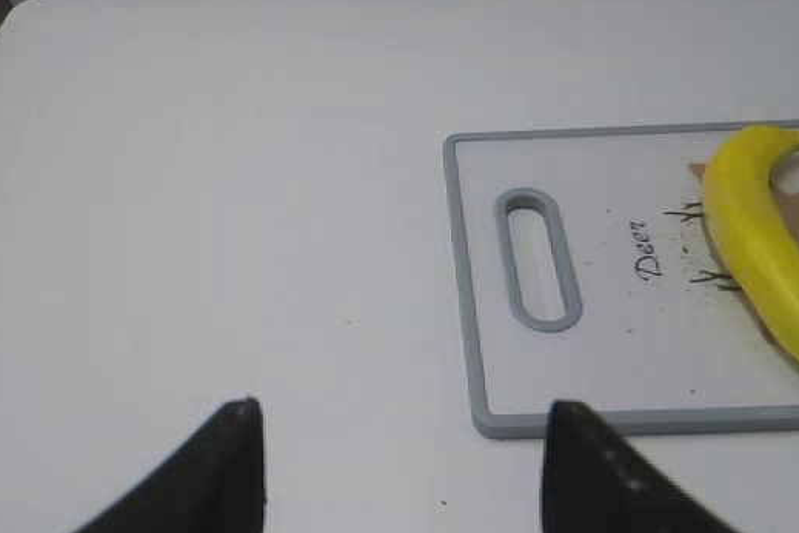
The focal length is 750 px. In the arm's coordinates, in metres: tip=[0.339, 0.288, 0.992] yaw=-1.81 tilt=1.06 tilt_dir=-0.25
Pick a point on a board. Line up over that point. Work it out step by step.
Board: at (587, 372)
Where the gripper would land: below the picture
Error right in the picture ~ 0.107 m
Error up in the picture ~ 0.162 m
Picture right, in the arm's axes = (cos(yaw), sin(yaw)) = (cos(-1.81), sin(-1.81)) = (-0.237, -0.972)
Picture up, in the arm's axes = (-sin(yaw), cos(yaw)) = (0.972, -0.237)
Move = error right * picture right + error up * picture up = 0.107 * (-0.237, -0.972) + 0.162 * (0.972, -0.237) = (0.132, -0.142) m
Goal = tip + move = (0.339, 0.288) + (0.132, -0.142) = (0.471, 0.146) m
Distance to move = sqrt(0.132**2 + (-0.142)**2) = 0.194 m
Lined up before moving (within 0.02 m)? 0.194 >= 0.02, so no
